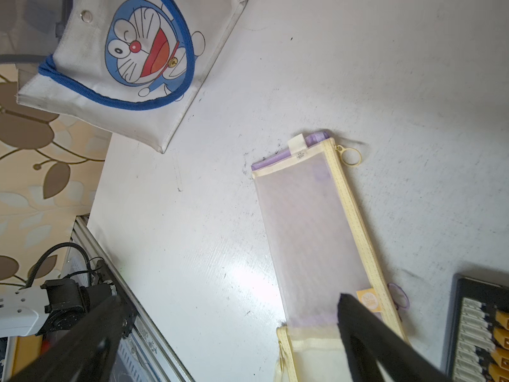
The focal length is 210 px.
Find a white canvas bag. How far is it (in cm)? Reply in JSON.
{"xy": [73, 79], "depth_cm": 27.7}
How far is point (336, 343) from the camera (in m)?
0.251
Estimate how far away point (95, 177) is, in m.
0.727
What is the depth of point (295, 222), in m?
0.291
